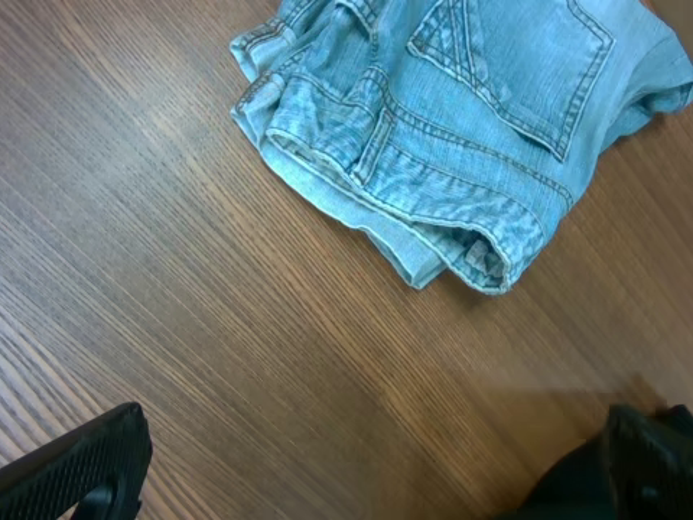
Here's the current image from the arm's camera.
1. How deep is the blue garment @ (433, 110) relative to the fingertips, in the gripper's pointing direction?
24.2 centimetres
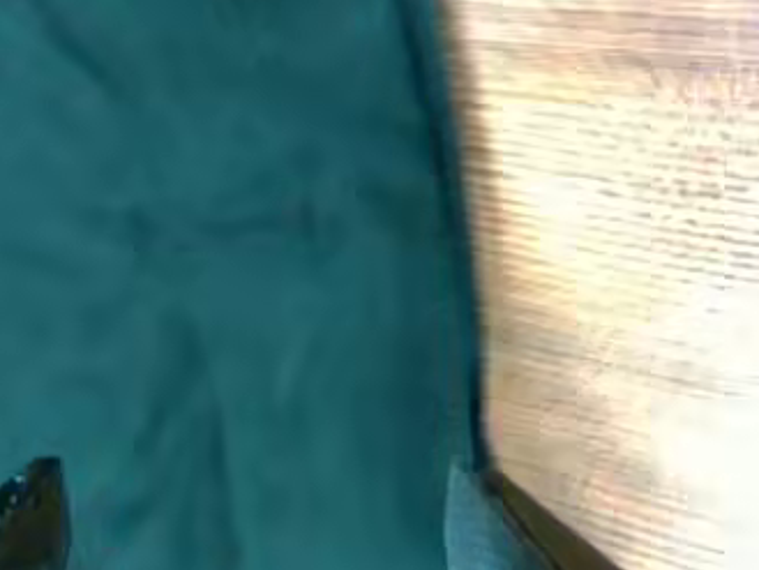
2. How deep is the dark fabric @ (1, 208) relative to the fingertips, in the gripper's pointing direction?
7.6 centimetres
